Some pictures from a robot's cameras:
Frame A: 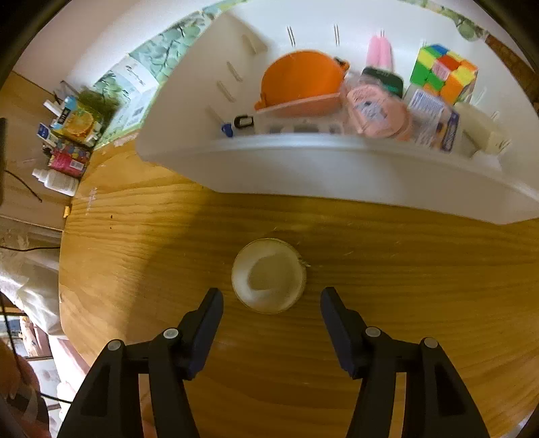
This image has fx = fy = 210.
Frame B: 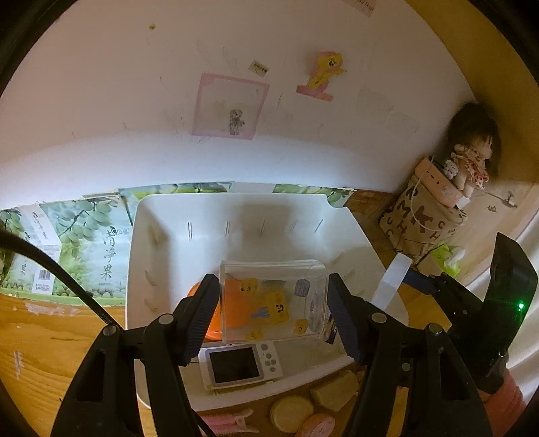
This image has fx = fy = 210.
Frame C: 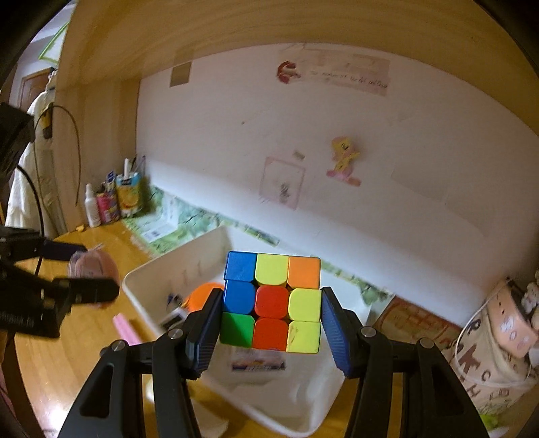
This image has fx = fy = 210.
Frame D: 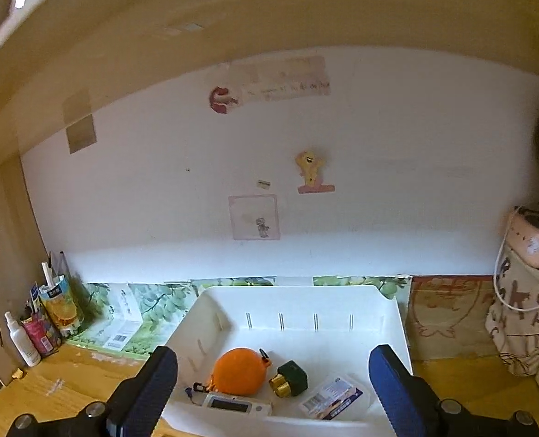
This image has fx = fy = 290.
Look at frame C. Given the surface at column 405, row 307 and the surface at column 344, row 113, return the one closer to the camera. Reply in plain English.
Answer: The surface at column 344, row 113.
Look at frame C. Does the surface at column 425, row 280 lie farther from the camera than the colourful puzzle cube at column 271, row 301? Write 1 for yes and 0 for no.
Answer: 1
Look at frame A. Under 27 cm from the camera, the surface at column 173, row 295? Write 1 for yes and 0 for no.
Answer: 1
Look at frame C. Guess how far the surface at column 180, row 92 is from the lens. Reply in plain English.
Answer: I'd estimate 35.7 cm.
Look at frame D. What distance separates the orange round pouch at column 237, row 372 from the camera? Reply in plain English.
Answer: Approximately 33.2 cm.
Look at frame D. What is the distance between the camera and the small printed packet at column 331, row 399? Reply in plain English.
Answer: Somewhere near 27.9 cm.
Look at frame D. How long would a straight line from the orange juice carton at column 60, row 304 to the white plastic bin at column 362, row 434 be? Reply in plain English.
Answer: I'd say 62.5 cm.
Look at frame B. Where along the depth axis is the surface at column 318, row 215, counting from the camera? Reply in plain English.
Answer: About 36.4 cm from the camera.
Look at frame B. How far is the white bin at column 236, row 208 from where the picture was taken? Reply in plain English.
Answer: Maybe 29.4 cm.
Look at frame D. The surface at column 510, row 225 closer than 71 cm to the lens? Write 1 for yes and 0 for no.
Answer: 1
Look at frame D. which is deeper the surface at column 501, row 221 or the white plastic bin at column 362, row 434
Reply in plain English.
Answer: The farther one is the surface at column 501, row 221.
